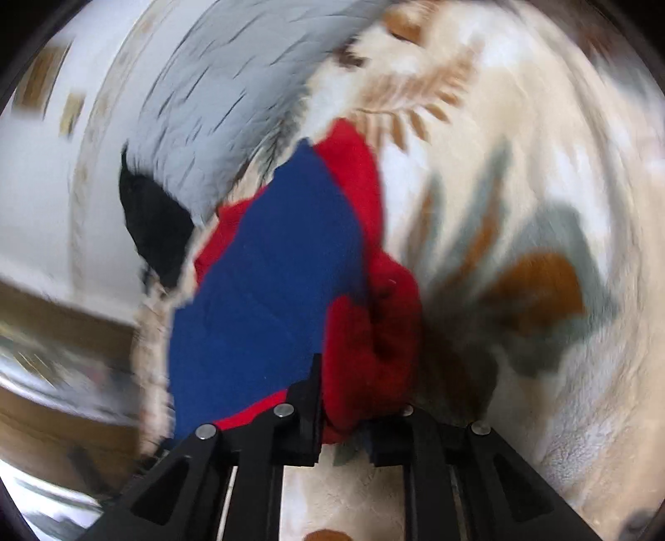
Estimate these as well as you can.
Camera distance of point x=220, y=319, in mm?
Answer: About 232 mm.
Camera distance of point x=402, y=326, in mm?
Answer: About 108 mm.
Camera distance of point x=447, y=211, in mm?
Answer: About 113 mm.
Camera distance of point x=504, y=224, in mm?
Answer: About 91 mm.
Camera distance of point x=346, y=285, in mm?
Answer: About 131 mm.
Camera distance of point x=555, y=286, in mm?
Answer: About 64 mm.
